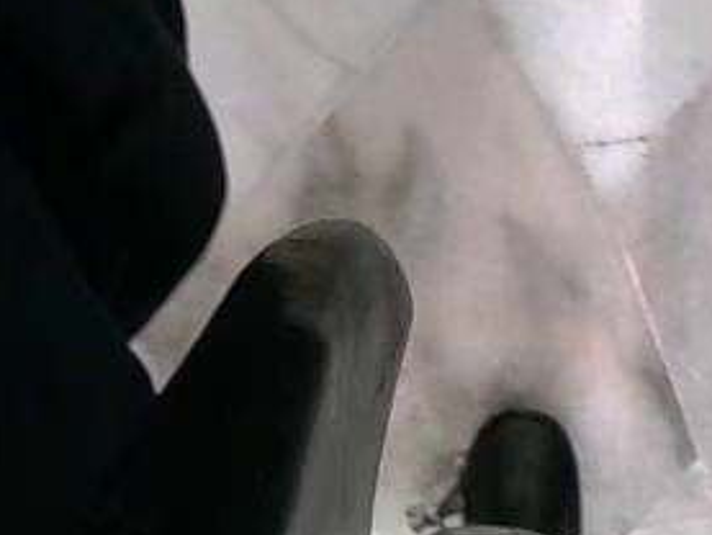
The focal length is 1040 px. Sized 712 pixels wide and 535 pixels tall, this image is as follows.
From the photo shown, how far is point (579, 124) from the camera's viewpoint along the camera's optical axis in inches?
24.76

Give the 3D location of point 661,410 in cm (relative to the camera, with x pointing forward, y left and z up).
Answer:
(62.6, -18.7, -8.7)

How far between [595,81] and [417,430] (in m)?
0.244

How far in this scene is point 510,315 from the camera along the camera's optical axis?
641 millimetres

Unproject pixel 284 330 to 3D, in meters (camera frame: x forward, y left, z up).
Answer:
(0.074, 0.005, -0.004)

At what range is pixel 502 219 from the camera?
2.100 feet

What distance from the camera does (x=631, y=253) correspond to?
626mm

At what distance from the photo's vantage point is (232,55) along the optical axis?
669 millimetres

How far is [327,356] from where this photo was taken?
0.073 m

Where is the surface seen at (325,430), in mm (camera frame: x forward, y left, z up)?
(70, 2, -11)

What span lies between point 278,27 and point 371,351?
599mm

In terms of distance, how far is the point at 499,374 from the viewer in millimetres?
644

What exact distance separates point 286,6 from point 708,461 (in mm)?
386

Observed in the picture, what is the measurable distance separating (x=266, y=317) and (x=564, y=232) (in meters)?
0.573

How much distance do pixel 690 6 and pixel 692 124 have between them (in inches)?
2.89

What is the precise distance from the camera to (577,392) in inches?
25.01

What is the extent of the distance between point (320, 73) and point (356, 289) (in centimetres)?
58.8

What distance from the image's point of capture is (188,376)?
0.239 ft
